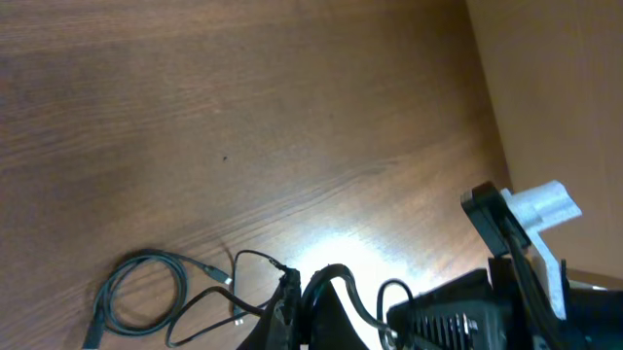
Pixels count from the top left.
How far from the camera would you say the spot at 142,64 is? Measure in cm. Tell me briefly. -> 36.3 centimeters, roughly.
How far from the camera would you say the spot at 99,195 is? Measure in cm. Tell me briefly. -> 33.4 centimeters, roughly.
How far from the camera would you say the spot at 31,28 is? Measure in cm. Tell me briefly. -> 31.2 centimeters, roughly.
